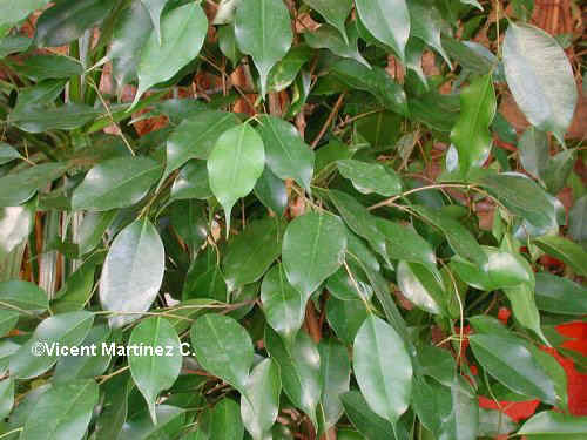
Does the width of the small young leaf at (235, 166) exceed 0.02 m? (Y/N) Y
If I'm looking through this camera, how far away is the small young leaf at (235, 166) (meters)? 0.618 m
Grasp planning: width of the green leaf at (540, 78) (meters)? 0.045 m
Measure the green leaf at (540, 78) for me, longest side. Report lengths in meters. 0.090 m
What is the true length of the small young leaf at (235, 166), not its size in pixels (meters)? 0.076 m
